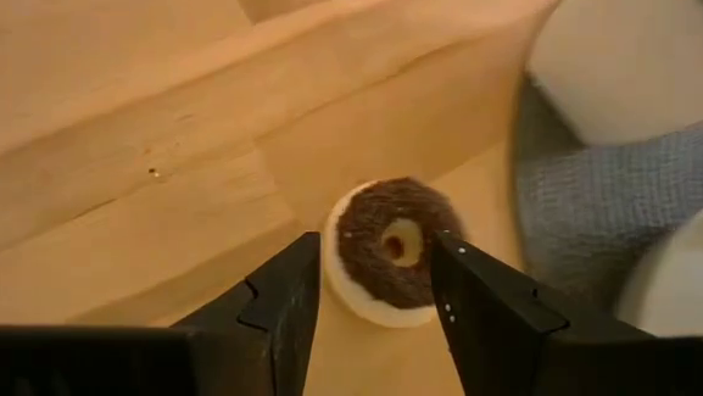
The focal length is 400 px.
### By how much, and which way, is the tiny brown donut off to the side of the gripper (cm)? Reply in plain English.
Around 0.4 cm to the right.

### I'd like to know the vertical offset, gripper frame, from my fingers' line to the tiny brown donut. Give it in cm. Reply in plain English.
Estimate: 1.2 cm down.

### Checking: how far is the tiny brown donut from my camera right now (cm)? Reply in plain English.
Approximately 12.2 cm.

